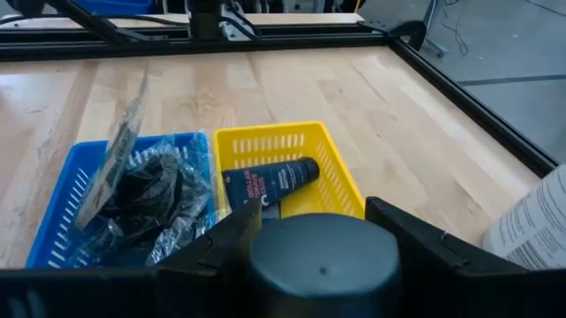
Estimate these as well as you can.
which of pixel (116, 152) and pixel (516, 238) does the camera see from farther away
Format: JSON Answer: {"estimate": "pixel (516, 238)"}
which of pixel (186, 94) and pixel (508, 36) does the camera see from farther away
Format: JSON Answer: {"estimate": "pixel (508, 36)"}
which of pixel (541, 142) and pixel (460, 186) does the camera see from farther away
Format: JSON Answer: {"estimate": "pixel (541, 142)"}
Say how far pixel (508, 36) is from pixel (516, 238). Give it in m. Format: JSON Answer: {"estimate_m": 3.963}
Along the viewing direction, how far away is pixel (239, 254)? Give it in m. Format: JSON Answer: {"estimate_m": 0.070}
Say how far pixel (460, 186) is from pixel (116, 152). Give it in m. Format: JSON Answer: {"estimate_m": 0.347}
